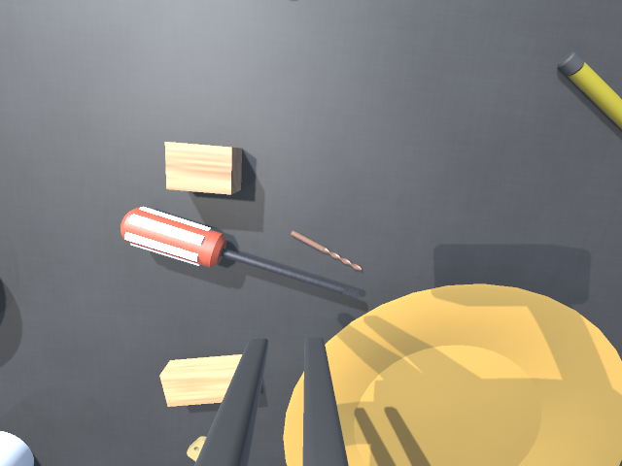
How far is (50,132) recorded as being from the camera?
175 millimetres

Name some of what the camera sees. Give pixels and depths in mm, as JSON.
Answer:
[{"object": "block", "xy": [203, 168], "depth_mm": 157}, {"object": "screwdriver", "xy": [200, 245], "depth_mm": 168}, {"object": "plate", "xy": [471, 383], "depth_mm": 208}]

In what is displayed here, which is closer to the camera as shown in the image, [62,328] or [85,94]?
[85,94]

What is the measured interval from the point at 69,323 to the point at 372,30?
0.259 metres

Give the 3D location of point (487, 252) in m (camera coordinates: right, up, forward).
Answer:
(0.109, -0.012, 0.189)

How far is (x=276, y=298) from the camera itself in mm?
199

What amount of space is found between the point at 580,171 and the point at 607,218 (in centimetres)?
3.5

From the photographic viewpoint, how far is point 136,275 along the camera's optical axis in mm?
196

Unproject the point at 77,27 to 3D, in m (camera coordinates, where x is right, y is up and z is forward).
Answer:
(-0.123, 0.108, 0.162)

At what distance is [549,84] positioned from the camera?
0.166 meters

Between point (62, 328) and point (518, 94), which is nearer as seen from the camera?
point (518, 94)

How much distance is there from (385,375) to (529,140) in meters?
0.168

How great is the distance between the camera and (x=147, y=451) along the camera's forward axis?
0.231 meters

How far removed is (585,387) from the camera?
0.198 meters

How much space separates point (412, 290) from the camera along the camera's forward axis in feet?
0.644

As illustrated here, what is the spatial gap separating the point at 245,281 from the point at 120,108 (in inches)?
4.78

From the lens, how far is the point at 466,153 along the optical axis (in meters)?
0.175
